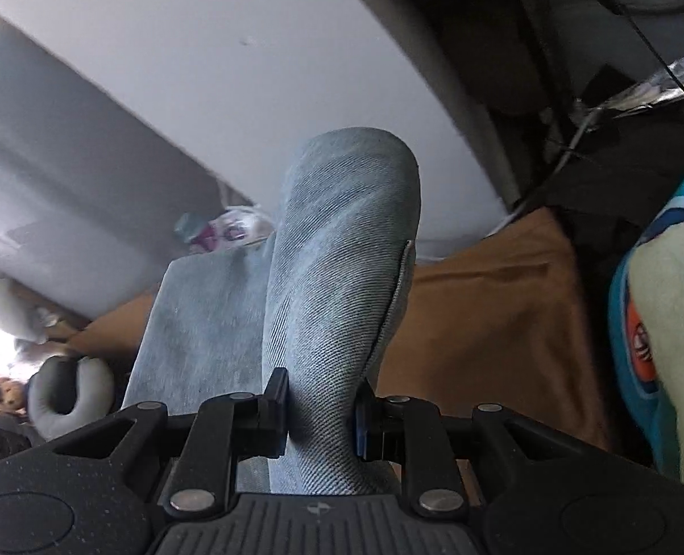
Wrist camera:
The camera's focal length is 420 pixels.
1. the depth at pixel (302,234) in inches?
5.6 inches
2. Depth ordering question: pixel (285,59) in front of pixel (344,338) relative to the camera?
nope
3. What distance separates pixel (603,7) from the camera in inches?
14.1 inches
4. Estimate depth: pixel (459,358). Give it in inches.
15.4 inches
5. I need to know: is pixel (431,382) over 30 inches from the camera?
nope
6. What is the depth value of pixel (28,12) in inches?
9.8 inches
